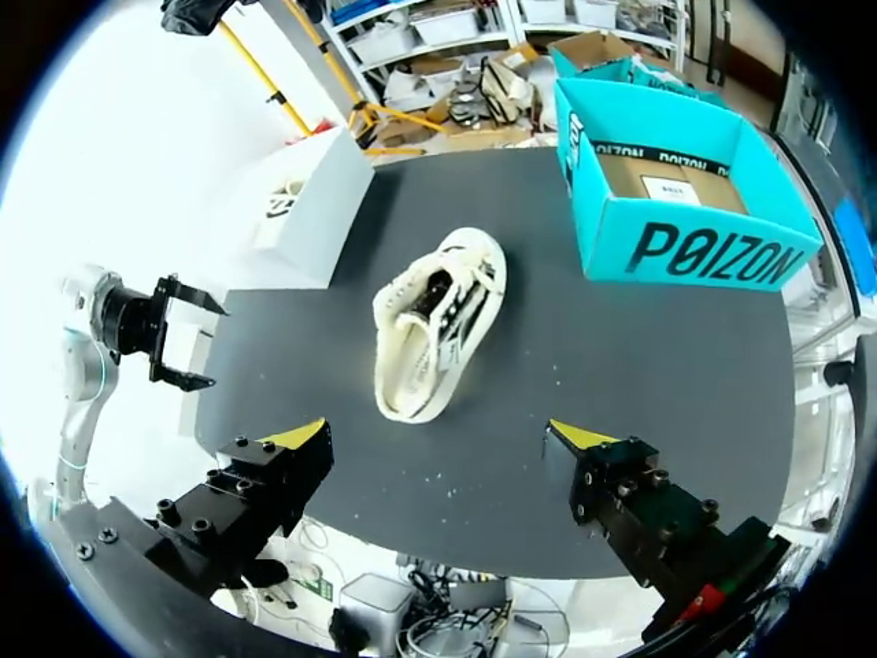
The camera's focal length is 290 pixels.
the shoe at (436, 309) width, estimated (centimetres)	12.9
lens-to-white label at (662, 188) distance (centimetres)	34.6
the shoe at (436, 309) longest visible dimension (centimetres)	24.8
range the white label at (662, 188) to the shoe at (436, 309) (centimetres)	44.9
